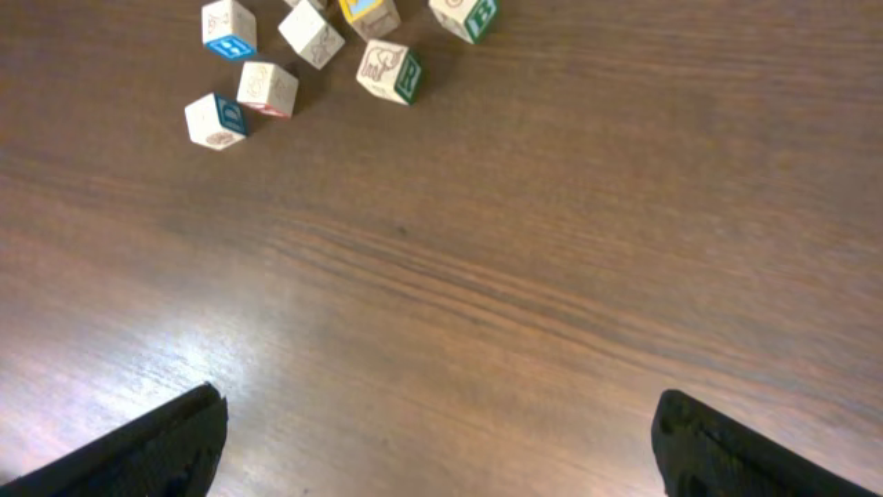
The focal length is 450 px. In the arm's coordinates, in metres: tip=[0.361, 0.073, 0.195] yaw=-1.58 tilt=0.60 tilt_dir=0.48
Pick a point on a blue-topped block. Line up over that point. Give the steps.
Blue-topped block: at (228, 46)
Going straight down, the gripper lands at: (536, 329)
Gap right in the image ≈ -0.241 m
Gap up in the image ≈ 0.221 m
Image right, in the arm's axes = (cos(yaw), sin(yaw)) = (cos(-1.58), sin(-1.58)) = (-0.009, -1.000)
Image up, in the arm's axes = (-sin(yaw), cos(yaw)) = (1.000, -0.009)
Move = gap right · image right + gap up · image up = -0.241 · (-0.009, -1.000) + 0.221 · (1.000, -0.009) = (0.223, 0.239) m
Target = tip + move = (0.361, 0.073) + (0.223, 0.239) = (0.584, 0.312) m
Length of the move = √(0.223² + 0.239²) = 0.327 m
Lined up already (within 0.02 m)? 0.327 ≥ 0.02, so no
